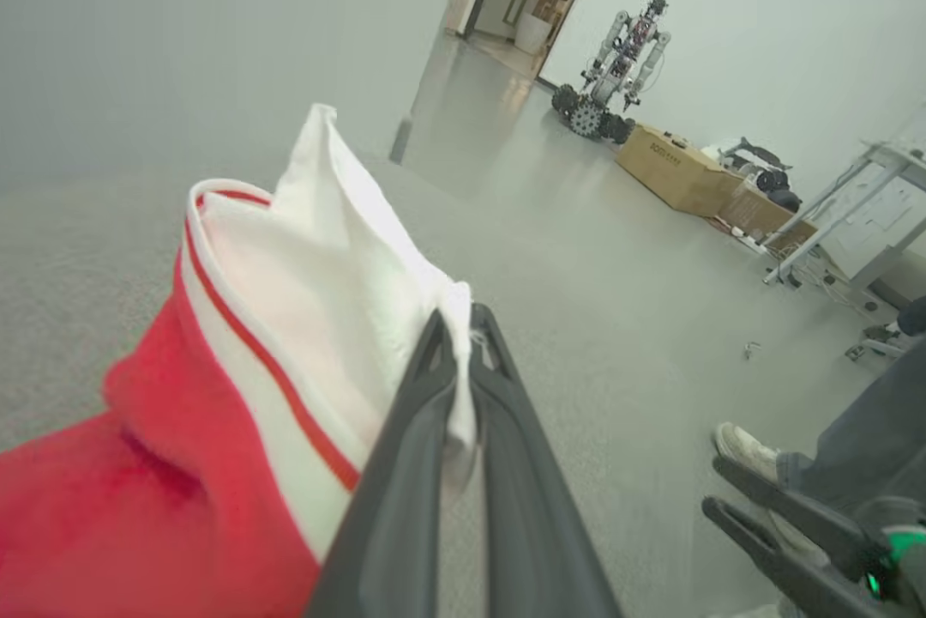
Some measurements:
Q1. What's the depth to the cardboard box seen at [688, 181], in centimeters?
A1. 212 centimeters.

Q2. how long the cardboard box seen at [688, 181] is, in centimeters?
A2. 64 centimeters.

